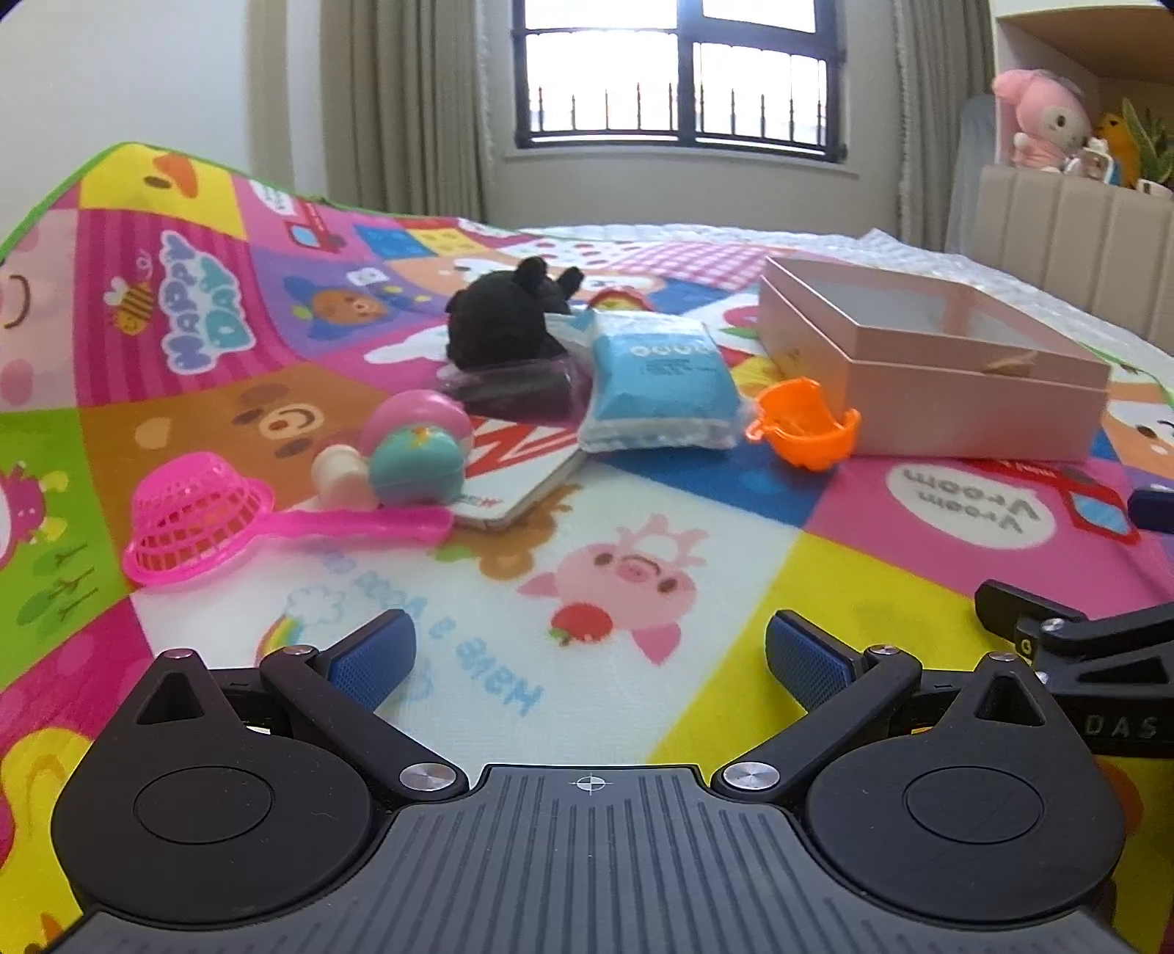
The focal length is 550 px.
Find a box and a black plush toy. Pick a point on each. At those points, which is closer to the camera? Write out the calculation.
Box: at (943, 369), depth ≈ 22.4 cm
Black plush toy: at (499, 316), depth ≈ 30.3 cm
Depths: 22.4 < 30.3
Closer: box
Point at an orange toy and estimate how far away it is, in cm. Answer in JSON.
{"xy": [797, 422], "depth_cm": 25.1}
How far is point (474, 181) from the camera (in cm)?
184.8
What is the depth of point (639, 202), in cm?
201.5
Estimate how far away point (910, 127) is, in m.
1.633
